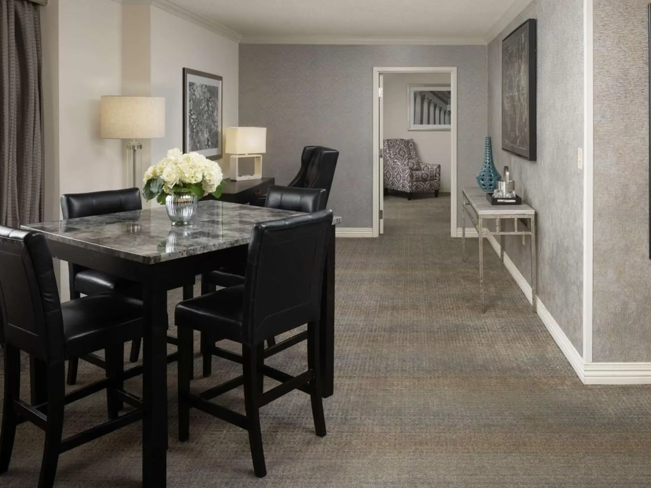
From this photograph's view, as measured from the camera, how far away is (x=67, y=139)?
15.3ft

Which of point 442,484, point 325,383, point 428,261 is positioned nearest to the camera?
point 442,484

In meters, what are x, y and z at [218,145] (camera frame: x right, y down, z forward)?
(-1.07, -0.99, 7.16)

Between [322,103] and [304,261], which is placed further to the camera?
[322,103]

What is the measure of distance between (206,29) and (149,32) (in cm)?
141

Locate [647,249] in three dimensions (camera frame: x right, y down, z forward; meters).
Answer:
(1.58, 0.03, 3.44)

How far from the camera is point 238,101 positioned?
8.11 meters

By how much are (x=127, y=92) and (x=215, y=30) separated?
1.88m

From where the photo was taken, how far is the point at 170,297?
17.8 feet

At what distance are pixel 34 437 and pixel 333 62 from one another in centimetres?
597

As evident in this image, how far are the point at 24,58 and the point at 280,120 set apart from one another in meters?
4.12

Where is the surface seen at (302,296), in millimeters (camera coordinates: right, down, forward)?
(-89, 207, 2787)

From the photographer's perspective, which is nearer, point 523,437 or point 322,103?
point 523,437

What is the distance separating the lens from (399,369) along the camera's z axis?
377cm

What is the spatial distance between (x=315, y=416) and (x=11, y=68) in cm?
272

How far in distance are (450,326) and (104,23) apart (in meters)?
3.24

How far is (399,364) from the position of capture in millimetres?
3851

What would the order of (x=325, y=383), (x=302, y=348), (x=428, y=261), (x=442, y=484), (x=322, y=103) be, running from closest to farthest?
1. (x=442, y=484)
2. (x=325, y=383)
3. (x=302, y=348)
4. (x=428, y=261)
5. (x=322, y=103)

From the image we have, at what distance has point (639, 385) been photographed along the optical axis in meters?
3.47

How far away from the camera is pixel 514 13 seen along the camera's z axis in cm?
589

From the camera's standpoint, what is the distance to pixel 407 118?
1274cm

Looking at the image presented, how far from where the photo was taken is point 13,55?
411cm

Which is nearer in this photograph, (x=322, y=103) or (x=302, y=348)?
(x=302, y=348)
